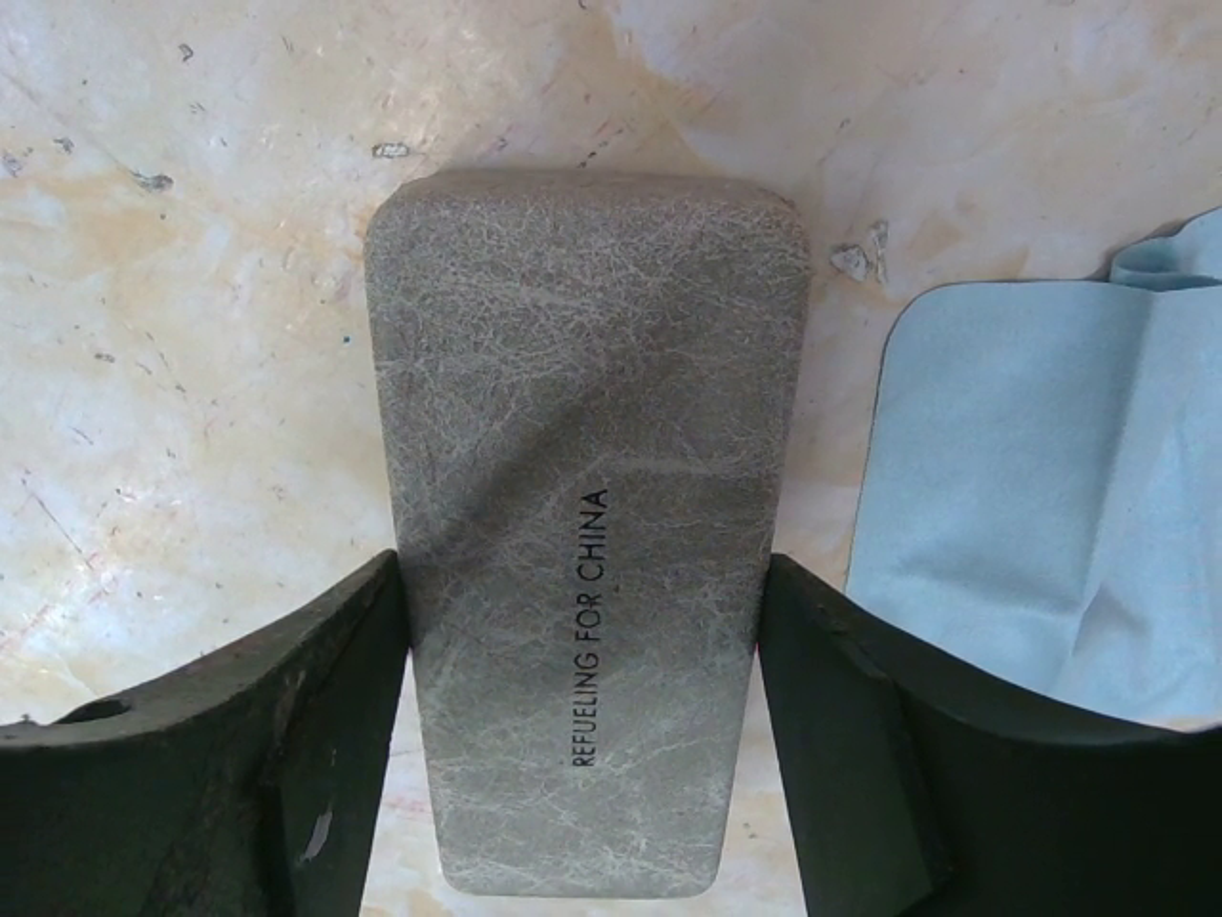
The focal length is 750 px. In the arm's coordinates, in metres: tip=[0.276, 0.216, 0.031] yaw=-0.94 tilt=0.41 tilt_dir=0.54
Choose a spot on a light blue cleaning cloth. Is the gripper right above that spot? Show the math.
Light blue cleaning cloth: pixel (1037, 535)
Going straight down, the gripper lands at: (592, 566)
Error right in the image ≈ 0.102 m
Error up in the image ≈ -0.004 m
Image right, in the arm's axes = (cos(yaw), sin(yaw)) = (cos(-0.94), sin(-0.94)) = (0.590, -0.808)
Image up, in the arm's axes = (-sin(yaw), cos(yaw)) = (0.808, 0.590)
Move = error right × image right + error up × image up = 0.102 × (0.590, -0.808) + (-0.004) × (0.808, 0.590) = (0.057, -0.085) m
Target = tip + move = (0.276, 0.216) + (0.057, -0.085) = (0.333, 0.131) m
Length of the move = √(0.057² + (-0.085)²) = 0.102 m
Lined up (within 0.02 m)? 0.102 ≥ 0.02, so no
